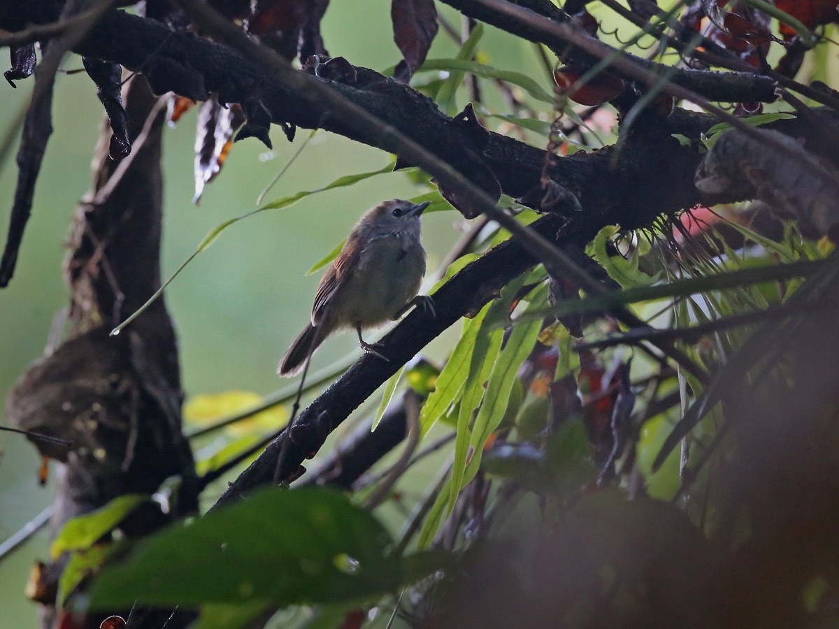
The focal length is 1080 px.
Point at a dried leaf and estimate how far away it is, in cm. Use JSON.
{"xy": [214, 141], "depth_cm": 55.3}
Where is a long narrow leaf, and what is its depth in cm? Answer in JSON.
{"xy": [231, 221], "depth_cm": 50.5}
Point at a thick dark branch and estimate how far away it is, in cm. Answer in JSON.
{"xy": [398, 355], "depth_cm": 47.6}
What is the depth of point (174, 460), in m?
0.671
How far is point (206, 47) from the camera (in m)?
0.432
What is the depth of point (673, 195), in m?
0.489
